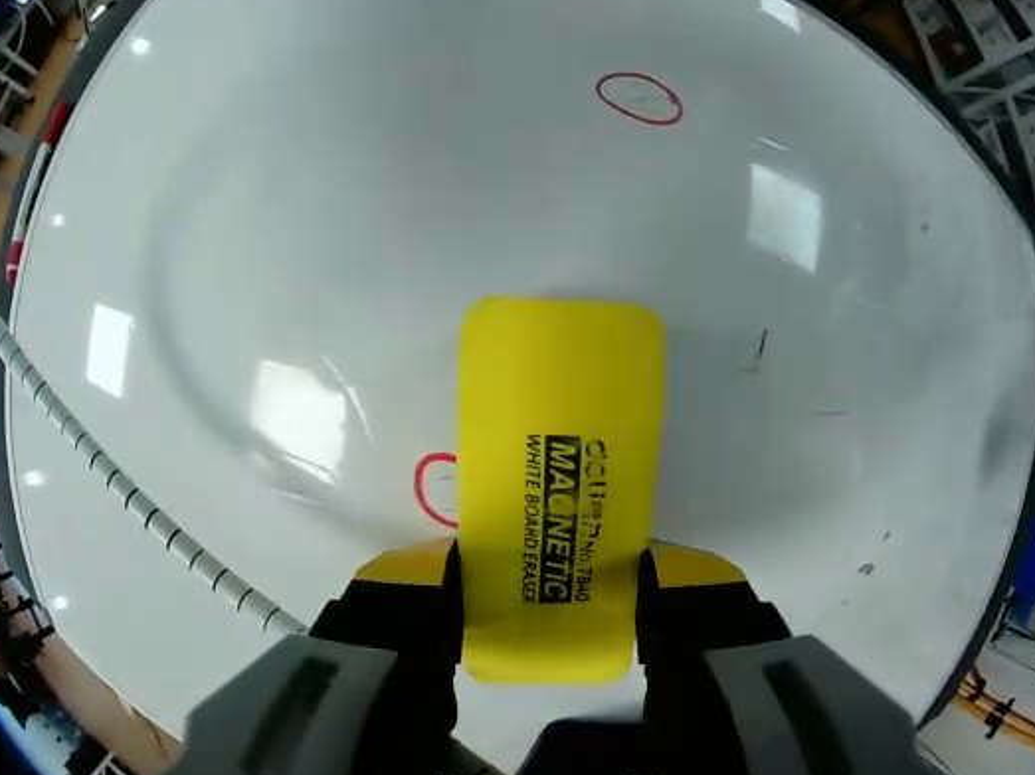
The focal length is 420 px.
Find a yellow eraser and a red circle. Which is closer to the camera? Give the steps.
Yellow eraser: pixel (561, 416), depth ≈ 9.4 cm
Red circle: pixel (648, 119), depth ≈ 13.7 cm
Depths: 9.4 < 13.7
Answer: yellow eraser
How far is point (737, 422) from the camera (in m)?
0.140
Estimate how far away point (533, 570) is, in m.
0.094
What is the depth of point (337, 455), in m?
0.124
